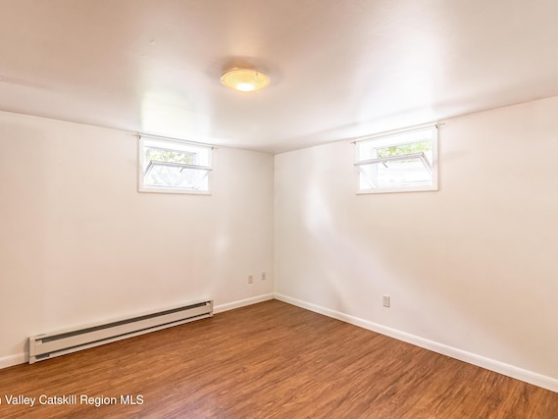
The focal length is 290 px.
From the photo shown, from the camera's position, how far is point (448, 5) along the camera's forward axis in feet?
4.20

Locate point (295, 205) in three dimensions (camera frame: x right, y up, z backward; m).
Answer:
(0.24, 0.06, -4.36)

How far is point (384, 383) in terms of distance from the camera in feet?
7.78

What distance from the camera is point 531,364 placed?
2399 millimetres

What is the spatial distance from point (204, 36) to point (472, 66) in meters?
1.61

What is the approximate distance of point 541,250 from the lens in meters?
2.37

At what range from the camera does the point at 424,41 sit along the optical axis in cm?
156

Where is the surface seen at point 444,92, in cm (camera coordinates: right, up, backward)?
(126, 89, -225)

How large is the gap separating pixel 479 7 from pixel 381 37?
0.41 meters

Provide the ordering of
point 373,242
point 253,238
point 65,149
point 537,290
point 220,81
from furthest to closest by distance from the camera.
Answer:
point 253,238
point 373,242
point 65,149
point 537,290
point 220,81

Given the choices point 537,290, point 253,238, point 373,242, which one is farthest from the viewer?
point 253,238

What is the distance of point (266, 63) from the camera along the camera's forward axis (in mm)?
1761

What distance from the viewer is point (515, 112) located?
2.50 metres

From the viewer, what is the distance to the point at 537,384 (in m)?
2.36

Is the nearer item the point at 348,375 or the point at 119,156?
the point at 348,375

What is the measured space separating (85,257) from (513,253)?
399 cm

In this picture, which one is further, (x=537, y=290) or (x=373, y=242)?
(x=373, y=242)

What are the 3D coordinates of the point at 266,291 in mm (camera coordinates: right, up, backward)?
(-205, -1294, -4591)

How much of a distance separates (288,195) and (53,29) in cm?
337

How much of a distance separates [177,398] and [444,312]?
2.50 metres

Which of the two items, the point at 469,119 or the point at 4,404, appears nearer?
the point at 4,404

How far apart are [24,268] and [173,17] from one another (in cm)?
270

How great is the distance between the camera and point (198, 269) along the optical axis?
3.84m
